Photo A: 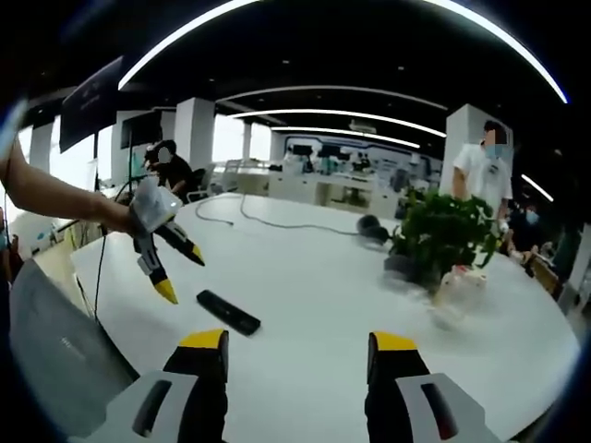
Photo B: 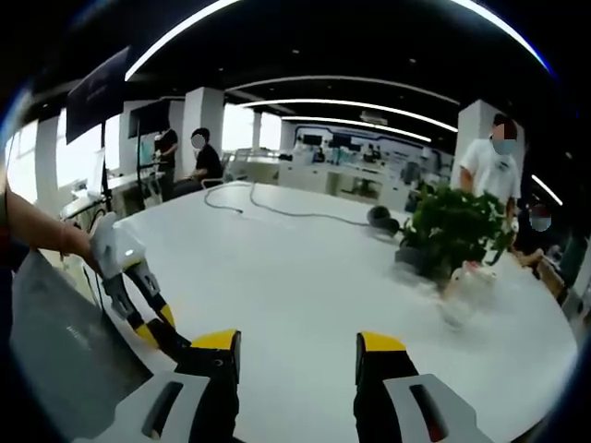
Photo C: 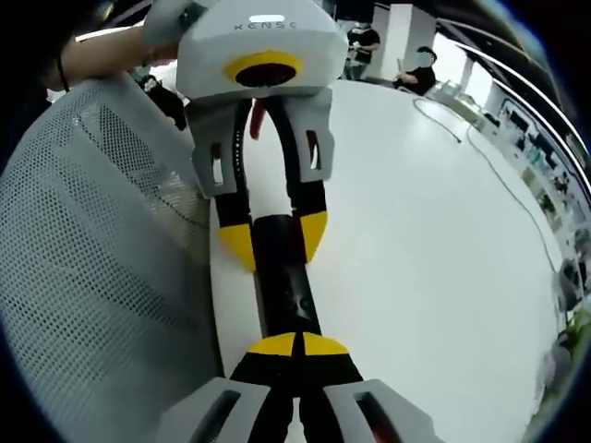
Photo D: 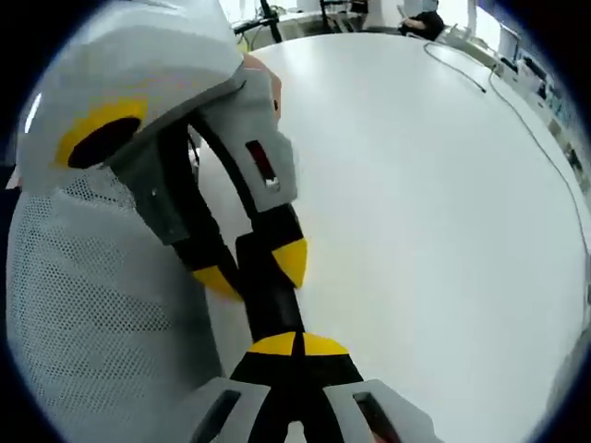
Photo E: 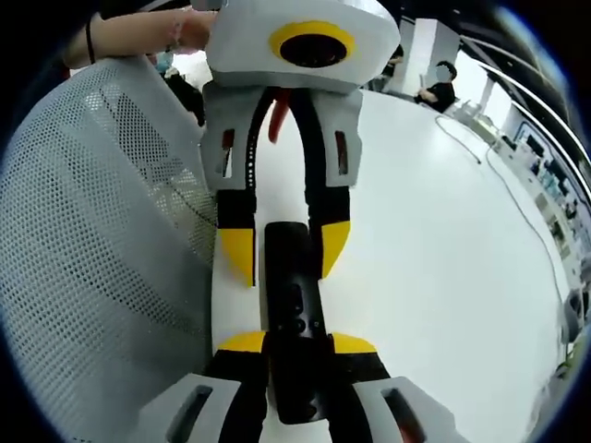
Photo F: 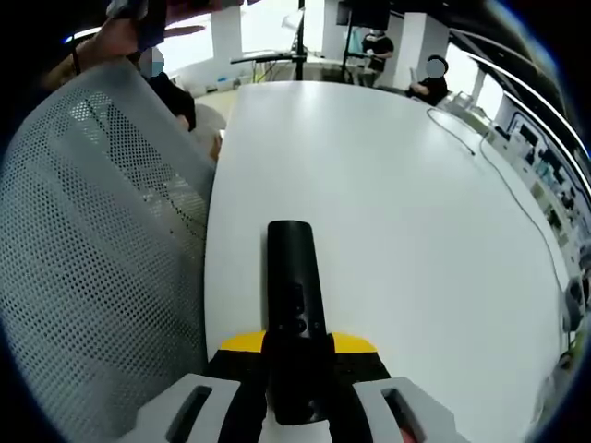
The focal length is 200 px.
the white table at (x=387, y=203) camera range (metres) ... 0.20
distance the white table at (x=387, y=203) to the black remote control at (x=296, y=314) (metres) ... 0.16
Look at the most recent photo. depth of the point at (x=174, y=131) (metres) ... 0.16
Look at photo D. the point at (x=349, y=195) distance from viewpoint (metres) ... 0.16
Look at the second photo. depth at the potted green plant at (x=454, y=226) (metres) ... 0.38
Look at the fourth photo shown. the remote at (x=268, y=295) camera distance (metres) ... 0.13
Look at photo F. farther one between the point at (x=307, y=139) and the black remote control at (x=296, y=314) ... point at (x=307, y=139)
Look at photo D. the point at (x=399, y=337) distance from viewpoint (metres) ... 0.12
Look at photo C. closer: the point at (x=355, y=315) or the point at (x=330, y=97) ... point at (x=330, y=97)
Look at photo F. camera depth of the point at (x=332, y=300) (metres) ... 0.14
